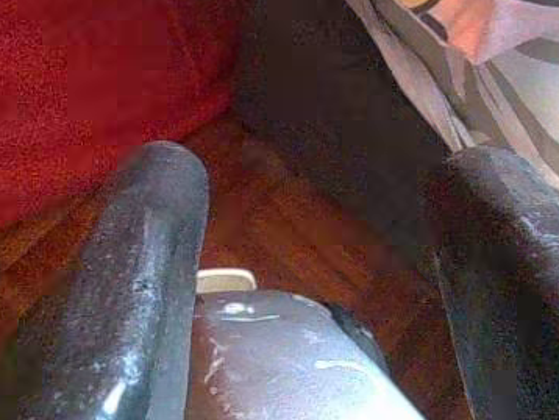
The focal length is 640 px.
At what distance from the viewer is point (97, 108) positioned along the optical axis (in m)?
0.502

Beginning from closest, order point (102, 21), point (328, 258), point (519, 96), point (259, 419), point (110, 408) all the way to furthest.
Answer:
point (110, 408), point (259, 419), point (519, 96), point (102, 21), point (328, 258)

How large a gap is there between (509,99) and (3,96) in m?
0.330

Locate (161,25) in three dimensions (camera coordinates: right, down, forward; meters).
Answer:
(-0.099, -0.153, 0.510)

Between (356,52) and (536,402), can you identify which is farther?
(356,52)

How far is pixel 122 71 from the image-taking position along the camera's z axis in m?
0.498

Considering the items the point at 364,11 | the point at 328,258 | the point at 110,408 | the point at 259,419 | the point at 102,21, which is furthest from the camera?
the point at 328,258

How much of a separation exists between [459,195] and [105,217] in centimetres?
5.0

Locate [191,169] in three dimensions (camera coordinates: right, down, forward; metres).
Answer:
(-0.013, -0.006, 0.094)

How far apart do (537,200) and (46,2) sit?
15.48 inches

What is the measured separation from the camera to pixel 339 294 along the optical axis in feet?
1.962

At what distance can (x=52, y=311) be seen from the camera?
63 millimetres

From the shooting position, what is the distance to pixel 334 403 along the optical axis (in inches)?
5.68

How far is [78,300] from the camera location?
62 mm

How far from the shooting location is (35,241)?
0.579 m

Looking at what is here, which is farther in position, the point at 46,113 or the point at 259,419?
the point at 46,113

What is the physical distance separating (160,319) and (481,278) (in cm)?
4.2

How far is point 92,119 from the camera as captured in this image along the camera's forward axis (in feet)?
1.662

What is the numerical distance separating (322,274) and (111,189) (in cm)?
52.6

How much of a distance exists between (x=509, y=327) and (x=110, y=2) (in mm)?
433

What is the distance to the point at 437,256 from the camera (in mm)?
105

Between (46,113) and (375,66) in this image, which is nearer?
(375,66)

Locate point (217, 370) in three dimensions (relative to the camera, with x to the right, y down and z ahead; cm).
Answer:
(-1.5, 3.9, 15.8)
